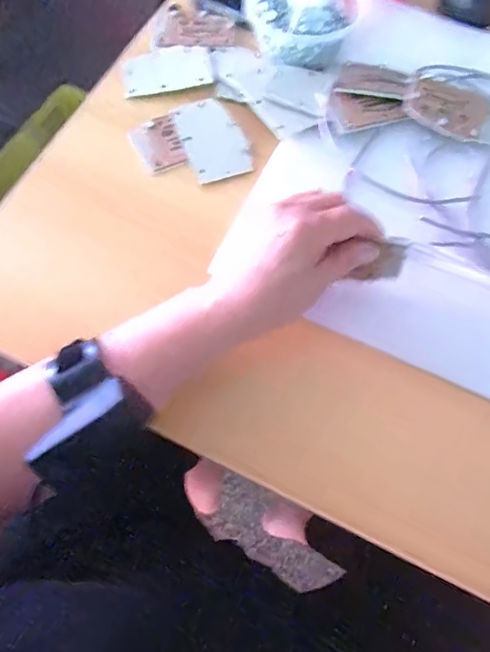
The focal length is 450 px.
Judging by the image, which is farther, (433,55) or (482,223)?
(433,55)

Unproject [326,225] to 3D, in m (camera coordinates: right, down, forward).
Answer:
(0.050, -0.062, 0.280)

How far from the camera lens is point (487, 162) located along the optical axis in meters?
0.402

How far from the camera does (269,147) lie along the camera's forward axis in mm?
407

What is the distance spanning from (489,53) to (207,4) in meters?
0.303

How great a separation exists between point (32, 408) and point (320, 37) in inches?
15.73

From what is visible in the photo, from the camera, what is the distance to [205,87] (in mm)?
442

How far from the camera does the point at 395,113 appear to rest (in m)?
0.411

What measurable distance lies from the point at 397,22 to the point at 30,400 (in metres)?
0.497

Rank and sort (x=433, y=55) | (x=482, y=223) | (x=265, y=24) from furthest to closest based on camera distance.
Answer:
(x=433, y=55) → (x=265, y=24) → (x=482, y=223)

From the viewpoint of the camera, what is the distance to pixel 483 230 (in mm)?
376

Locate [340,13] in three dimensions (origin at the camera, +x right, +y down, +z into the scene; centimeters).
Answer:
(8.7, -28.7, 41.7)

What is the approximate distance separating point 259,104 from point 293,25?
74mm

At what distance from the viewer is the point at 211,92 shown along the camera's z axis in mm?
439

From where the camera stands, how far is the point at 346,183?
1.295 feet

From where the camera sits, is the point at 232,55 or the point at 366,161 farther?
the point at 232,55

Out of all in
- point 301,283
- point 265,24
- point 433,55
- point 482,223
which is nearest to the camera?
point 301,283

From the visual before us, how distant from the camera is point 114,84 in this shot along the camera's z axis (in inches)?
17.43

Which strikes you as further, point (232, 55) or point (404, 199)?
point (232, 55)

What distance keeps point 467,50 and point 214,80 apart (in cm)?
26.9

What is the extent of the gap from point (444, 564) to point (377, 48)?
0.490 metres

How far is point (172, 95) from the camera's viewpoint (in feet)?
1.437

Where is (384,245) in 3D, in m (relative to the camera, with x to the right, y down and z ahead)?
(0.097, -0.056, 0.316)
